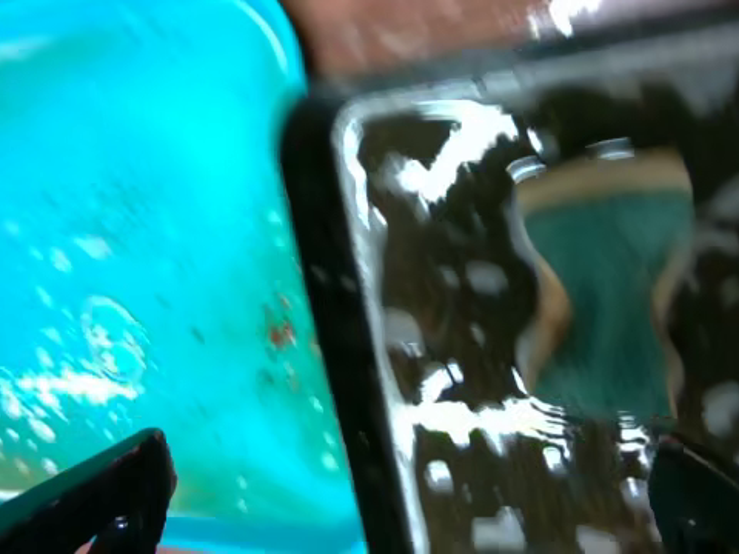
> gripper to the sponge @ (607,293): go left or go right?
A. right
B. left
A
> How far in front of the tool tip does the sponge @ (607,293) sit along the gripper's axis, ignoring sideways offset?
A. 0.085 m
B. 0.046 m
C. 0.157 m
A
